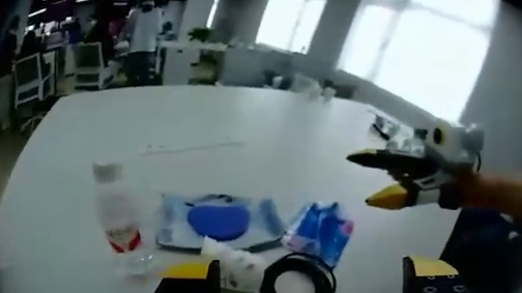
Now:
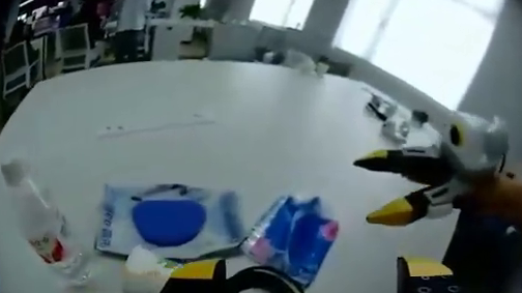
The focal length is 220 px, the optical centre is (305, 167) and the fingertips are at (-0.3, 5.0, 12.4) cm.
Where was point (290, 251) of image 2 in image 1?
[320, 240]
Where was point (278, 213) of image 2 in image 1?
[306, 215]
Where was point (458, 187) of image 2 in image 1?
[443, 178]
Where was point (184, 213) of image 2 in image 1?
[232, 215]
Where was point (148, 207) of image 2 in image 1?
[201, 211]
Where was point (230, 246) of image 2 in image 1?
[272, 240]
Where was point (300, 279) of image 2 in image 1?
[328, 262]
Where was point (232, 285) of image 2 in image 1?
[275, 268]
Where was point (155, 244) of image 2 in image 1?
[211, 239]
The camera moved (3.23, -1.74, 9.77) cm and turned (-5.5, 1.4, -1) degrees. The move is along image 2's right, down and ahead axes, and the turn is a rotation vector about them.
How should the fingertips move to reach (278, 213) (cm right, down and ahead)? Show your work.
Match in image 1: (306, 215)
Lens distortion: small
Without the rotation = (306, 215) rotated by (5.5, -1.4, 1) degrees = (300, 193)
Parallax in x = 300 - 278 = 22 px
Pixels from centre = 300 - 305 = -5 px
Depth = (focal length · move right - pixels from centre · move ahead) / parallax = (220 · 3.23 - (-5) · 9.77) / 22 = (710.6 - (-48.85)) / 22 = 759.45 / 22 = 34.5 cm
Right of the camera ≈ -4.3 cm
Down from the camera ≈ 7.4 cm
Offset = (right, down, depth) - fingertips = (-4.3, 7.4, 34.5) - (-0.3, 5.0, 12.4) = (-4.0, 2.4, 22.1) cm
If I closed now, would that point be between the fingertips? no
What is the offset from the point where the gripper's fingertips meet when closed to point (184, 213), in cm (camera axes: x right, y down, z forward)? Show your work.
Match in image 1: (232, 215)
Lens distortion: too large to triangulate
Estimated depth ≈ 26.8 cm
Right of the camera ≈ -16.7 cm
Down from the camera ≈ 6.4 cm
Offset = (right, down, depth) - fingertips = (-16.7, 6.4, 26.8) - (-0.3, 5.0, 12.4) = (-16.4, 1.4, 14.4) cm
If I closed now, would that point be between the fingertips? no
